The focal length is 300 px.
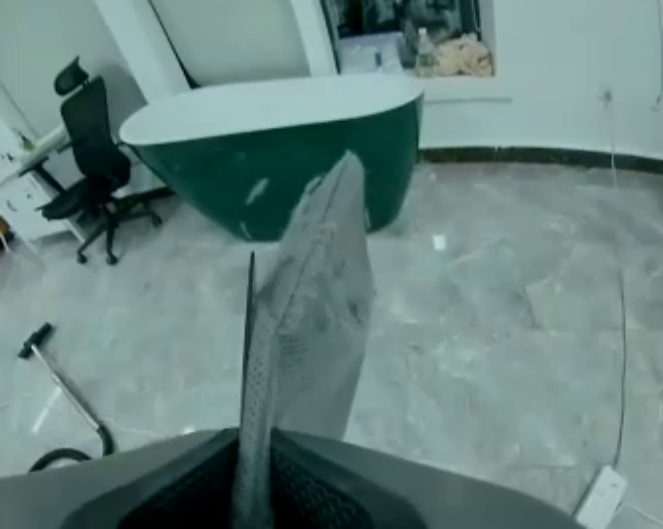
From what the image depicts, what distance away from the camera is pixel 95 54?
136.7cm

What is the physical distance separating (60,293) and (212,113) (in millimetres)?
1475

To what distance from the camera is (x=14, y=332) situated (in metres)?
1.195

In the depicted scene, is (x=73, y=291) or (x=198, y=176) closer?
(x=198, y=176)

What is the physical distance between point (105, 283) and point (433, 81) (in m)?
2.004

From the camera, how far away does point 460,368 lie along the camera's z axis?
0.838 meters

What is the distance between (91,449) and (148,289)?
78.6 centimetres

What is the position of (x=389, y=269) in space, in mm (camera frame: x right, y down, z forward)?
(215, 17, 1136)

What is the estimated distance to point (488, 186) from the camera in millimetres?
1411

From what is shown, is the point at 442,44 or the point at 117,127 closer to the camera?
the point at 442,44

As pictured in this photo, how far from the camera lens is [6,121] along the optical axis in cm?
150.3

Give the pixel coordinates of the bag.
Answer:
[306, 275]

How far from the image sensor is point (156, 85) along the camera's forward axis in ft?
4.714

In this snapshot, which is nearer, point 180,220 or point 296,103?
point 296,103

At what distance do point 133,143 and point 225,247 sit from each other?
0.643 meters

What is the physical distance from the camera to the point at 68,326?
1158mm

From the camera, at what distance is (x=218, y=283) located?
122.5 cm

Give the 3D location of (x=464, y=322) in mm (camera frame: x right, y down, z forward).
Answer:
(421, 174, 936)
